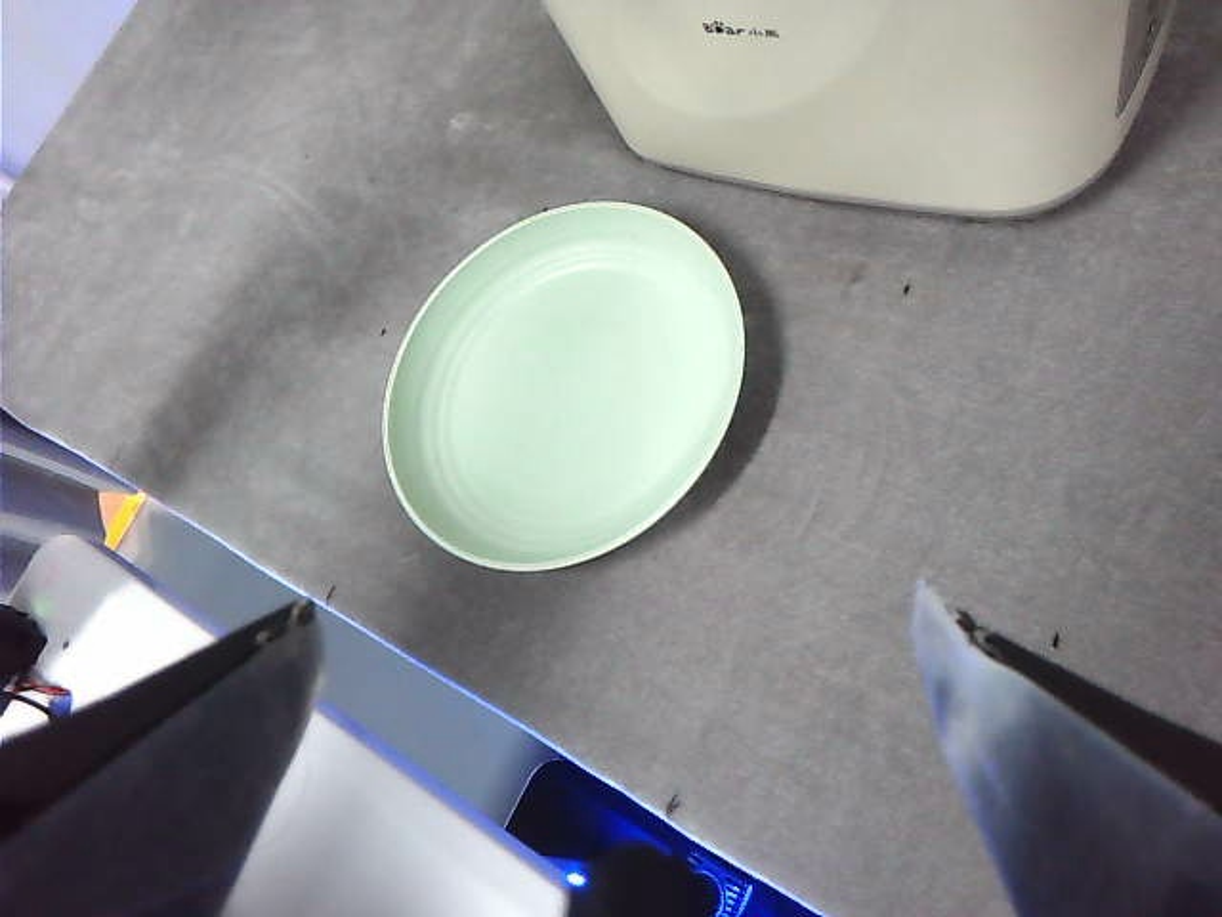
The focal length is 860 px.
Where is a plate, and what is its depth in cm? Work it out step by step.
Pixel: (566, 377)
Edges: (421, 529), (705, 245)
Apparent size = √((705 - 421)² + (529 - 245)²) = 402 px
Actual size ≈ 19.6 cm
Distance = focal length · actual size / apparent size = 860 · 19.6 / 402 = 41.9 cm
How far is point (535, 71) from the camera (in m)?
0.54
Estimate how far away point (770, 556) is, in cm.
37.5
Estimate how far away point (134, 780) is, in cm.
8.6
